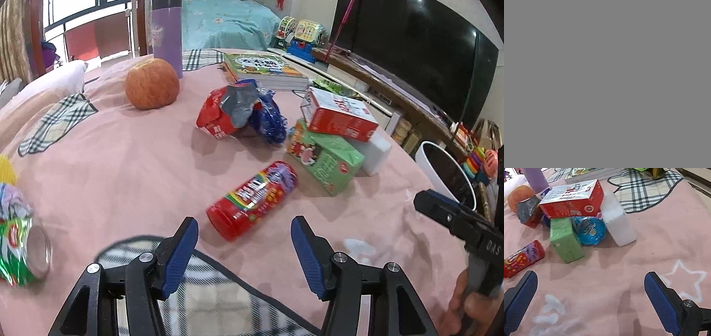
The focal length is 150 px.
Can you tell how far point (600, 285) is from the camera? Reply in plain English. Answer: 0.175 m.
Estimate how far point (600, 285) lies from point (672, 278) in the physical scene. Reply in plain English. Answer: That's roughly 0.083 m.
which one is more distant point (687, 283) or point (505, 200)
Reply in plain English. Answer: Looks like point (505, 200).
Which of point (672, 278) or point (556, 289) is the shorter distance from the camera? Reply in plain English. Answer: Going with point (672, 278).
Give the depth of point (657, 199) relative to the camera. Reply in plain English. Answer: The depth is 0.249 m.
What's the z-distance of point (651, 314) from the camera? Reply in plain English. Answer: Roughly 0.137 m from the viewpoint.
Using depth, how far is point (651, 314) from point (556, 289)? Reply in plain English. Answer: They're about 0.122 m apart.
